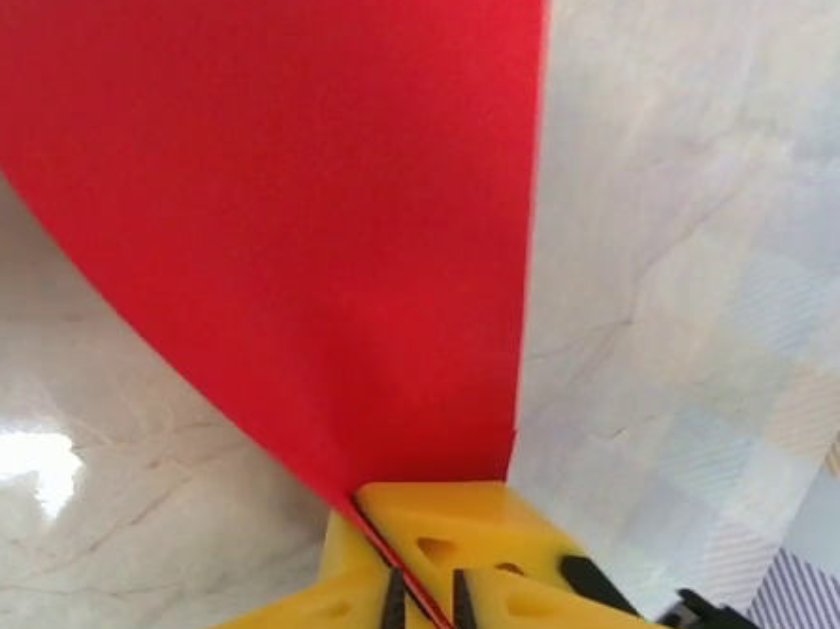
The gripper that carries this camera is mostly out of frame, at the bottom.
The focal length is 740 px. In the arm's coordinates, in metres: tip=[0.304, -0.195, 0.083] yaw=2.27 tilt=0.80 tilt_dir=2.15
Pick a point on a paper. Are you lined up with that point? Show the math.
Paper: at (302, 191)
Going straight down, the gripper lands at: (160, 387)
Gap right in the image ≈ 0.032 m
Gap up in the image ≈ 0.029 m
Image right, in the arm's axes = (cos(yaw), sin(yaw)) = (cos(2.27), sin(2.27)) = (-0.644, 0.765)
Image up, in the arm's axes = (-sin(yaw), cos(yaw)) = (-0.765, -0.644)
Move = gap right × image right + gap up × image up = 0.032 × (-0.644, 0.765) + 0.029 × (-0.765, -0.644) = (-0.043, 0.006) m
Target = tip + move = (0.304, -0.195) + (-0.043, 0.006) = (0.261, -0.189) m
Distance to move = √((-0.043)² + 0.006²) = 0.043 m
Lined up (within 0.02 m)? 0.043 ≥ 0.02, so no
